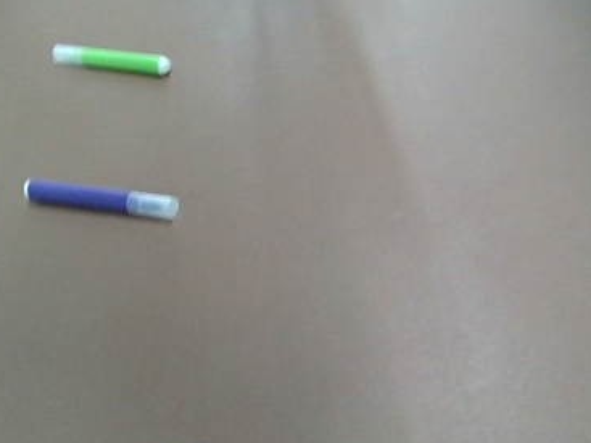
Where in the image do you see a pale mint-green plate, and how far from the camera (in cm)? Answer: I can't answer that: there isn't a pale mint-green plate in the photo.
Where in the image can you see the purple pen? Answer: (100, 198)
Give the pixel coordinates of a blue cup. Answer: I can't find the blue cup in this picture.
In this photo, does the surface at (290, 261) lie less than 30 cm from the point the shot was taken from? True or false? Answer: false
